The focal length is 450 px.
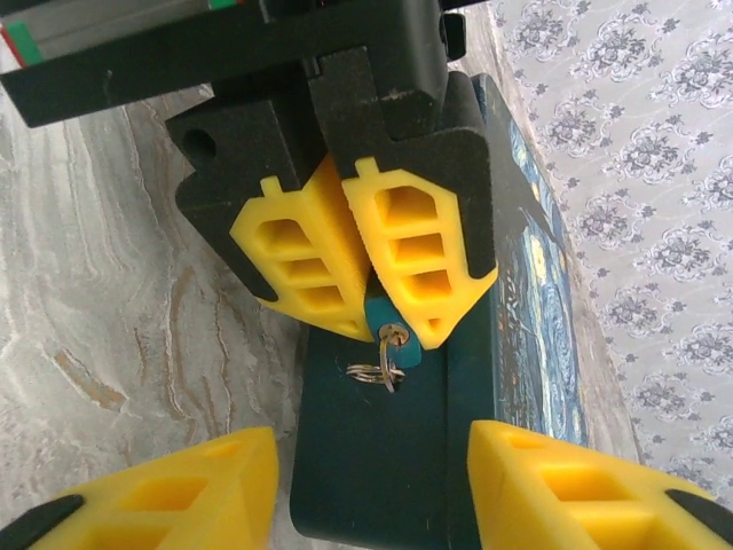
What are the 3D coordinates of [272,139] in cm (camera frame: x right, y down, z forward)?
(-1.6, -2.3, 7.4)

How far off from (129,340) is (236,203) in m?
0.086

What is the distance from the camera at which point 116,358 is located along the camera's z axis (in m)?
0.138

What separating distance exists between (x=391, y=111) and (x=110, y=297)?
4.62 inches

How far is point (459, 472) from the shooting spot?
0.111 metres

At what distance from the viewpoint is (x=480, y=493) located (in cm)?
8.5

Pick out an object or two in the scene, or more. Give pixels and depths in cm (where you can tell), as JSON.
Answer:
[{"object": "wire ring", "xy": [375, 371]}, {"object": "tiny teal padlock", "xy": [397, 339], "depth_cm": 11.9}]

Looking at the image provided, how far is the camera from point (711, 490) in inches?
21.83

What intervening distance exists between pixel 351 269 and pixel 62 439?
3.84 inches

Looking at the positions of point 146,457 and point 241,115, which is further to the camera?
point 146,457

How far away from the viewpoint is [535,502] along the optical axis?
0.061m

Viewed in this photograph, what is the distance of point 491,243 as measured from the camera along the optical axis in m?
0.088

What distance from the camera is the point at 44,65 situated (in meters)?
0.068

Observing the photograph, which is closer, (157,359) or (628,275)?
(157,359)

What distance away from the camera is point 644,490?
63mm

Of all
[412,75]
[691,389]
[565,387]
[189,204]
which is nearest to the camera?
[412,75]

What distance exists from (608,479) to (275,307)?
7.8 cm

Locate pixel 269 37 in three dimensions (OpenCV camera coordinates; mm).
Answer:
(-14, -33, 62)
